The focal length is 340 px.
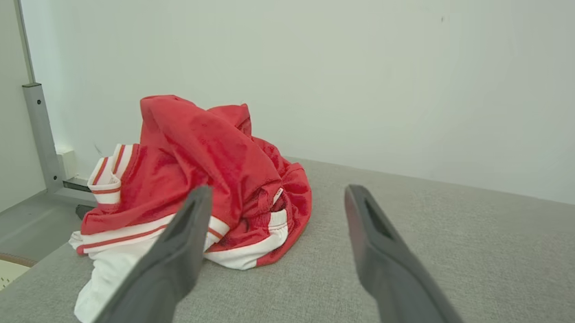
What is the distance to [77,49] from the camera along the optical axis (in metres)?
0.843

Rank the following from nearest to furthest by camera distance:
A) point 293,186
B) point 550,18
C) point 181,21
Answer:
point 293,186 → point 550,18 → point 181,21

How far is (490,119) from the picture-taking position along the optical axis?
2.134 feet

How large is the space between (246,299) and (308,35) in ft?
1.855

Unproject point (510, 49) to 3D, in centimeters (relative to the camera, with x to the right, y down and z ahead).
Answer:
(39.5, -20.0, 60.5)

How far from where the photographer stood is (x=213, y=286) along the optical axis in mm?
273

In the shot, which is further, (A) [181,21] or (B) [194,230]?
(A) [181,21]

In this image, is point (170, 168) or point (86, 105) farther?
point (86, 105)

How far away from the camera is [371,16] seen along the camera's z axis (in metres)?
0.647

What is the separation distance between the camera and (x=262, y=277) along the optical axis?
281 millimetres

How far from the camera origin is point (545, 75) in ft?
1.981

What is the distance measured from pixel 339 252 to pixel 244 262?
8.7 centimetres

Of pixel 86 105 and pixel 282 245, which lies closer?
pixel 282 245

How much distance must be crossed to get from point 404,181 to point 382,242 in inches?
16.74

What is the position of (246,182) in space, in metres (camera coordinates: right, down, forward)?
(-0.036, 0.019, 0.297)

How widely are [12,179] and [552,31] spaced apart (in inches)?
47.49

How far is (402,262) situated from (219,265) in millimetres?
242

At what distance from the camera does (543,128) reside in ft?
2.073

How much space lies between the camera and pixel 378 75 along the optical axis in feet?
2.221

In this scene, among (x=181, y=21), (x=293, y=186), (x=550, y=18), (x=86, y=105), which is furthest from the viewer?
(x=86, y=105)

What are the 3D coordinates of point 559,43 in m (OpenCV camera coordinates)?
(0.467, -0.203, 0.583)

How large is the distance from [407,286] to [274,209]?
0.271 metres

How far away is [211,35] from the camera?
0.739 m
